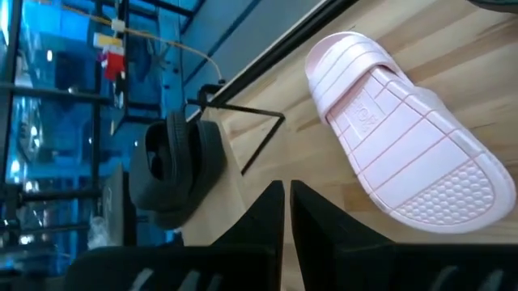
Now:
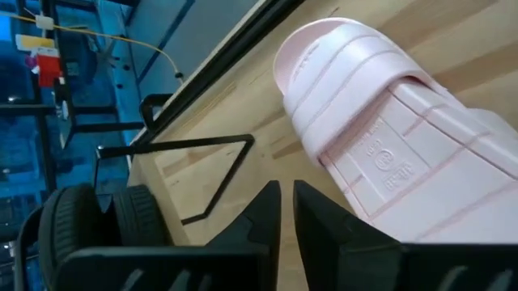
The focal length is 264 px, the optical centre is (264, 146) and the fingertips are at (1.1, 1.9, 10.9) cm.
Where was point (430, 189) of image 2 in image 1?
[384, 127]
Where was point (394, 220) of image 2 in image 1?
[365, 149]
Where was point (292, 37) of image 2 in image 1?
[318, 44]
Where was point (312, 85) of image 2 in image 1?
[327, 72]
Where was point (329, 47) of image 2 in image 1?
[339, 49]
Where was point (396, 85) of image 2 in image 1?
[374, 69]
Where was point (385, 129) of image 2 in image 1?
[365, 95]
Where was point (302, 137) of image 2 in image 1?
[317, 103]
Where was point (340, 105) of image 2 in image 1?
[341, 82]
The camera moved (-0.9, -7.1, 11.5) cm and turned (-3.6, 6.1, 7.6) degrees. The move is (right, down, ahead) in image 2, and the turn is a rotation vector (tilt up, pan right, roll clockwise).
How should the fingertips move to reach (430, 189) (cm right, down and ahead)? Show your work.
Match in image 1: (384, 127)
Lens distortion: small
Corrected for the turn = (384, 127) rotated by (3.6, -6.1, -7.6) degrees = (348, 98)
Shift in y = 98 - 189 = -91 px
Pixels from centre = 98 - 146 = -48 px
Depth = (focal length * move down - pixels from centre * move ahead) / shift = (264 * (-7.1) - (-48) * 11.5) / (-91) = (-1874.4 - (-552)) / (-91) = -1322.4 / (-91) = 14.5 cm
Right of the camera ≈ 9.3 cm
Down from the camera ≈ 2.4 cm
From the fingertips = (right, down, depth) - fingertips = (9.3, 2.4, 14.5) - (1.1, 1.9, 10.9) = (8.2, 0.5, 3.6) cm
If I closed now, would that point be between the fingertips? no
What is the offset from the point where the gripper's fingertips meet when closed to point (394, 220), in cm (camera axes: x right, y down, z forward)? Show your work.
Match in image 1: (365, 149)
Lens distortion: small
Corrected for the turn = (365, 149) rotated by (3.6, -6.1, -7.6) degrees = (333, 121)
Shift in y = 121 - 220 = -99 px
Pixels from centre = 121 - 146 = -25 px
Depth = (focal length * move down - pixels from centre * move ahead) / shift = (264 * (-7.1) - (-25) * 11.5) / (-99) = (-1874.4 - (-287.5)) / (-99) = -1586.9 / (-99) = 16.0 cm
Right of the camera = (x - centre x) * depth / focal length = (394 - 264) * 16.0 / 264 = 7.9 cm
Down from the camera = (y - centre y) * depth / focal length = (220 - 146) * 16.0 / 264 = 4.5 cm
From the fingertips = (right, down, depth) - fingertips = (7.9, 4.5, 16.0) - (1.1, 1.9, 10.9) = (6.8, 2.6, 5.1) cm
If I closed now, would that point be between the fingertips? no
